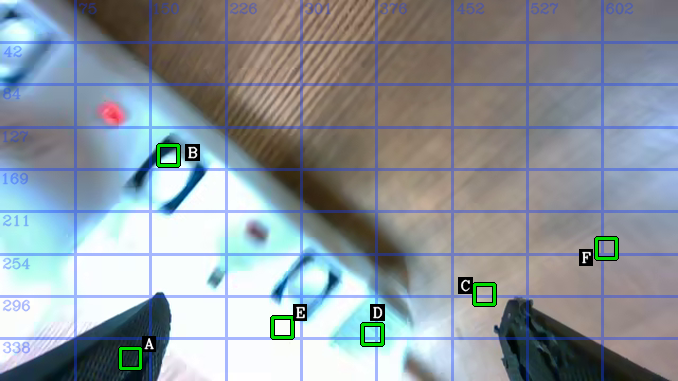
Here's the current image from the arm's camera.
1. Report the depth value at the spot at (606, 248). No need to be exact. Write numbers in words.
one hundred fifteen millimetres
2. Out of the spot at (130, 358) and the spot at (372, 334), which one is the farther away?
the spot at (372, 334)
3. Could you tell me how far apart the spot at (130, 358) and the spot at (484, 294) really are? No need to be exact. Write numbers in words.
one hundred thirteen millimetres
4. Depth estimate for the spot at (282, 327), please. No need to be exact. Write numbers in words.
one hundred thirteen millimetres
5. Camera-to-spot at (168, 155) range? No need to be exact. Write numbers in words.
one hundred one millimetres
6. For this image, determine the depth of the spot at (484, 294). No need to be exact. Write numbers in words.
one hundred twenty-seven millimetres
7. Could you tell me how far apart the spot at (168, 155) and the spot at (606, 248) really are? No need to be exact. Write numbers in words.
one hundred forty-five millimetres
